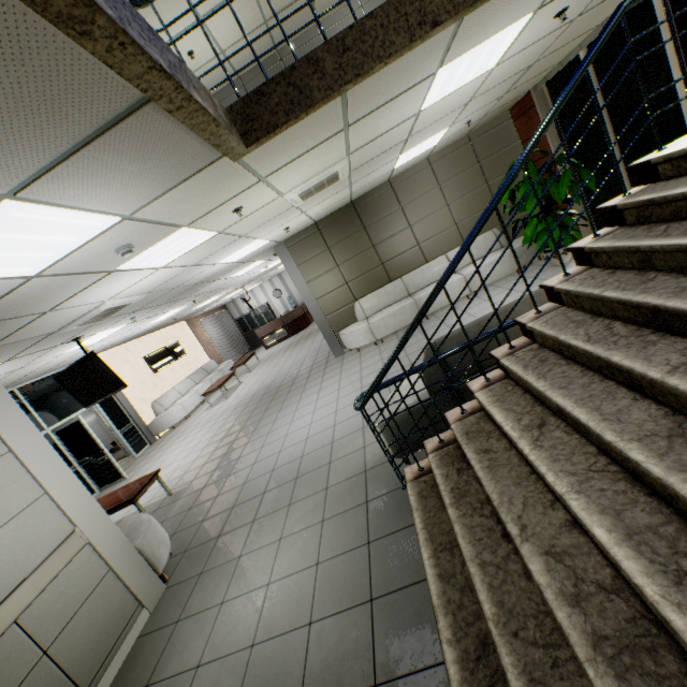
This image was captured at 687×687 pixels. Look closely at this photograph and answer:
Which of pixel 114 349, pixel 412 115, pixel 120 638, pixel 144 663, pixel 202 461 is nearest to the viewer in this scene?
pixel 144 663

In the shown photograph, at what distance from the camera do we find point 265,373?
12477mm

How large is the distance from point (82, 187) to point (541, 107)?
26.6ft

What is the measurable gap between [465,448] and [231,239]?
4.68 meters

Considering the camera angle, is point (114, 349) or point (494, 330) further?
point (114, 349)

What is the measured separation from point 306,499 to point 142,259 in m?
3.40

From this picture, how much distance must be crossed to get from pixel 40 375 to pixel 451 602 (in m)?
10.5

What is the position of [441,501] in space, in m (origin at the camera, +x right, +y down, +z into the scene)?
(0.77, 1.24, 2.69)

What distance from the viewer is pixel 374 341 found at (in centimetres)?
834

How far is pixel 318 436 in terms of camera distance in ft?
17.5

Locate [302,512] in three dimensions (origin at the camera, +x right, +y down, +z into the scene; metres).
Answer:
(-0.45, 1.86, 3.77)

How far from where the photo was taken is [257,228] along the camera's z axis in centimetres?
569

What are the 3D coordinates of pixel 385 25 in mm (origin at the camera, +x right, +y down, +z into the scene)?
(288, -2159, 2330)

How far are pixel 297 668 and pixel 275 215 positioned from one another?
5.34m

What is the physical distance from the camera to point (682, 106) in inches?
176

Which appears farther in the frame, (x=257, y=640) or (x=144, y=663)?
(x=144, y=663)

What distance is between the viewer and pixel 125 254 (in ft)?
11.0

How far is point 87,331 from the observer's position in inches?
253

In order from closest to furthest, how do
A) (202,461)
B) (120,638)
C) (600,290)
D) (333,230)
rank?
(600,290)
(120,638)
(202,461)
(333,230)

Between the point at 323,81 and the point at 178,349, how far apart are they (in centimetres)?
1409

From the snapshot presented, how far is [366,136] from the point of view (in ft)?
13.5

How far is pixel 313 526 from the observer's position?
136 inches
